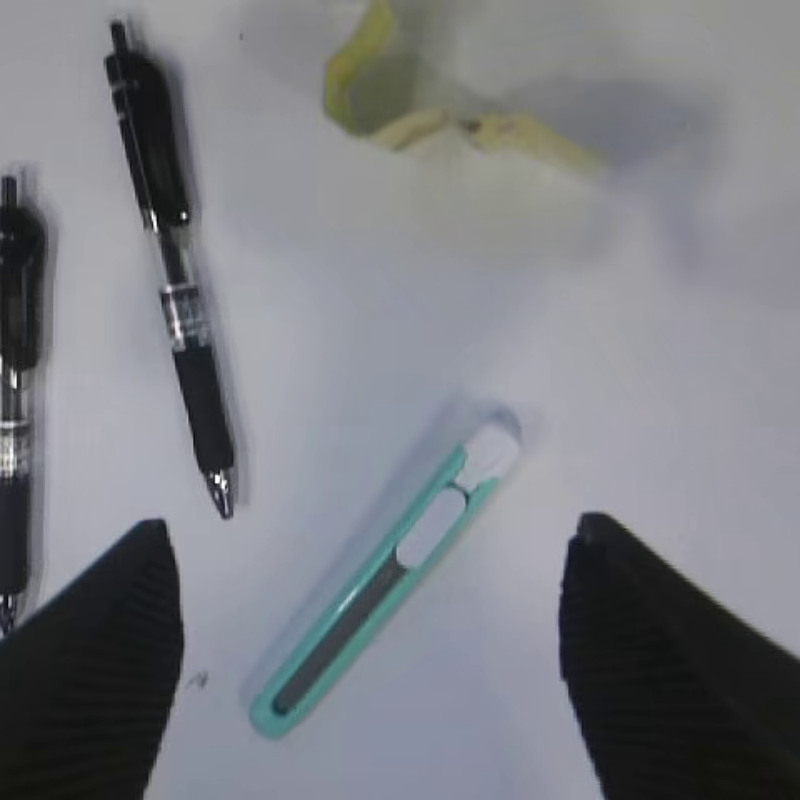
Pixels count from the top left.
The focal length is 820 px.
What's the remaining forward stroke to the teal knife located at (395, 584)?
10.0 cm

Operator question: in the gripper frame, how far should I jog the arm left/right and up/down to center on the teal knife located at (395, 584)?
right 1.1 cm, down 9.0 cm

